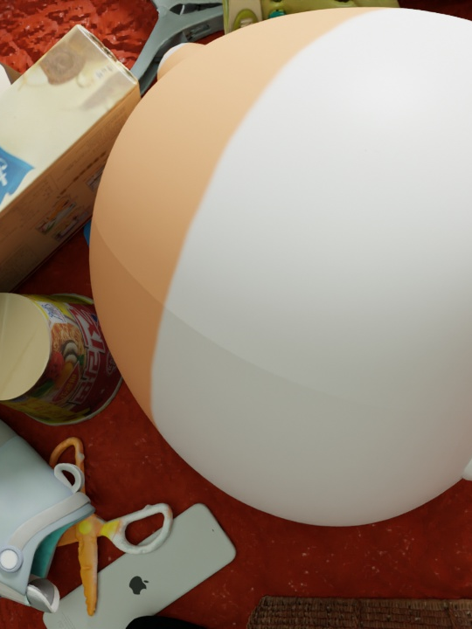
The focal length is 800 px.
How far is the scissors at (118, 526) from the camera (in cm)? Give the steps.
Edges: (54, 447), (157, 548)
True span across the view ≈ 10.2 cm
Span in the image = √((157 − 54)² + (548 − 447)²) = 144 px
Distance = focal length × true span / span in the image = 800 × 10.2 / 144 = 56.7 cm
